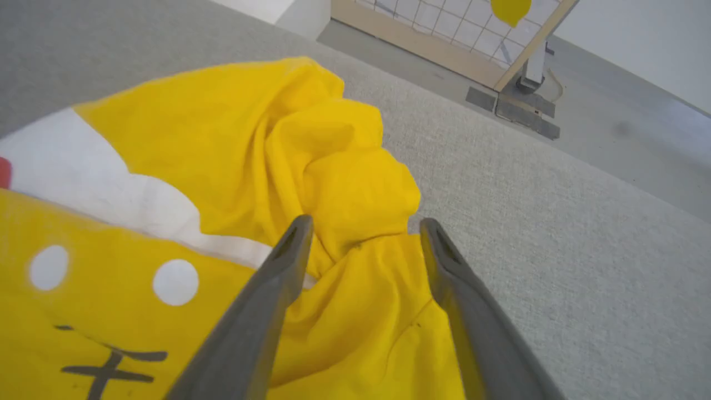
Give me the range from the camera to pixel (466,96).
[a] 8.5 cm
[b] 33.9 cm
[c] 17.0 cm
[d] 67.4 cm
[d]
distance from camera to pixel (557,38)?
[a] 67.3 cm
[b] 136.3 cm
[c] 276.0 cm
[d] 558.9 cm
[a]
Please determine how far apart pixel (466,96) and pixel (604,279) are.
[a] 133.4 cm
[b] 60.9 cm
[b]
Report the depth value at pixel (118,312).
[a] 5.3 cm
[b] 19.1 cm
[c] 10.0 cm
[c]
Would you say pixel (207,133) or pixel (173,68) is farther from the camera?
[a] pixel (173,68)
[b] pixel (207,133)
[a]
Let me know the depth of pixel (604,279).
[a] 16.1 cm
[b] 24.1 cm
[a]
